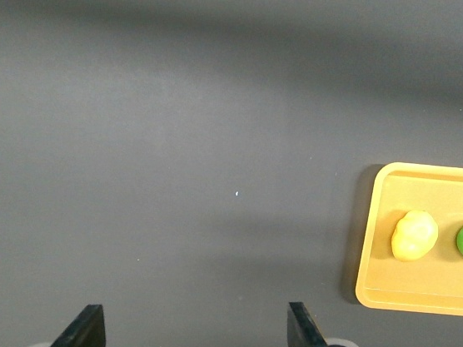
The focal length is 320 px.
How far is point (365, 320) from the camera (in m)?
0.620
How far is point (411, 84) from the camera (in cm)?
54.2
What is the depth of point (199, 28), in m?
0.530
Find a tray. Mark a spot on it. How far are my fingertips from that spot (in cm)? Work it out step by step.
Where the fingertips would meet: pixel (197, 325), depth ~ 16.4 cm
Tray: pixel (440, 283), depth ~ 60.1 cm
Forward = object depth - fingertip depth = 60.1 - 16.4 = 43.7 cm
Right of the fingertips ~ 42.9 cm
Down from the fingertips ~ 8.8 cm
Total distance = sqrt(forward**2 + right**2 + down**2) = sqrt(43.7**2 + 42.9**2 + 8.8**2) = 61.9 cm
